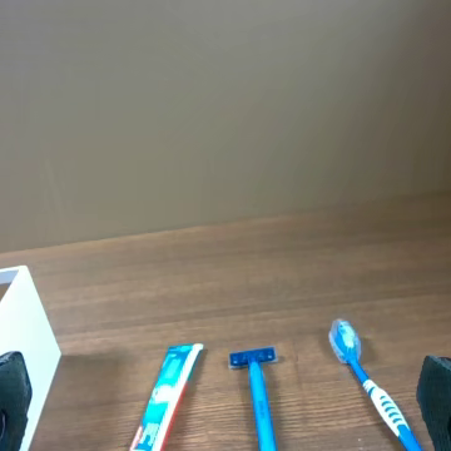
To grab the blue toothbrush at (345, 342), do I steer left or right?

right

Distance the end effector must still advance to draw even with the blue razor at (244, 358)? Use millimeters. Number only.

200

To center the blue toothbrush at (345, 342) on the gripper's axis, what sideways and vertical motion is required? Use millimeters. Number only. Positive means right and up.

92, -161

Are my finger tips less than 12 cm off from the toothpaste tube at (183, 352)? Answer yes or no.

no

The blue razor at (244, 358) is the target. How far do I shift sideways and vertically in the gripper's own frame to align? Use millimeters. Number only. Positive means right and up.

8, -182

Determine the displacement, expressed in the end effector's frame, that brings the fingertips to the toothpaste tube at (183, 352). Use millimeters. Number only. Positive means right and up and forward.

-47, -183, 210

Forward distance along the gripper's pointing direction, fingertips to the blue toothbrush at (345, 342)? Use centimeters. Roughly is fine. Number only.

20

